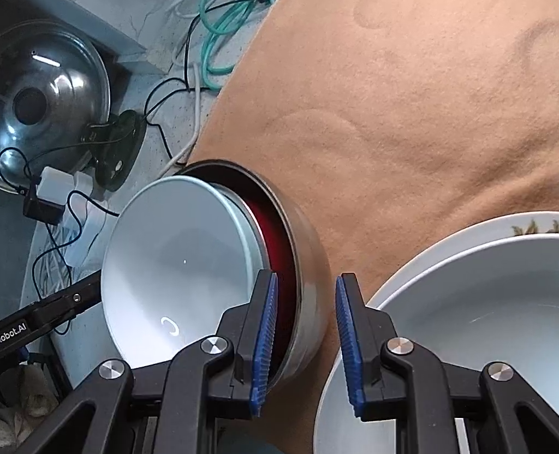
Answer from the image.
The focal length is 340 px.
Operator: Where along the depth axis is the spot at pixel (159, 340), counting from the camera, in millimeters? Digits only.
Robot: 173
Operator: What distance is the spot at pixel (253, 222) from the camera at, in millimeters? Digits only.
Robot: 149
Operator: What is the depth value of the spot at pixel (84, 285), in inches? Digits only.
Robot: 7.4
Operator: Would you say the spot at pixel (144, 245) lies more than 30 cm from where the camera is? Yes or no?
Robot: No
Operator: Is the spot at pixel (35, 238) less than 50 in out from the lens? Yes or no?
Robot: Yes
